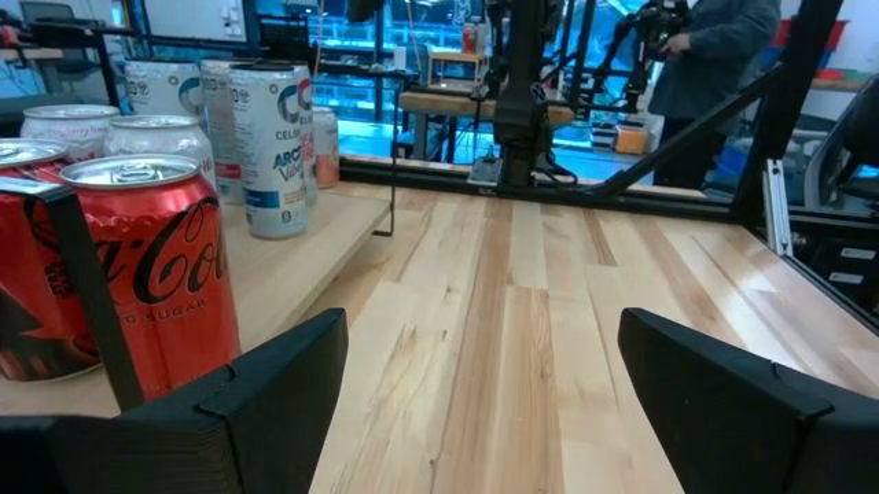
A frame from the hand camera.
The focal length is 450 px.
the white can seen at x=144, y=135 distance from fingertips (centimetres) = 29.1
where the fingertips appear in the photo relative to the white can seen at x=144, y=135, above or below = below
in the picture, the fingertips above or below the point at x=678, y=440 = above
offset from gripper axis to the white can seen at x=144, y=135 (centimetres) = left by 20.8, up by 2.8
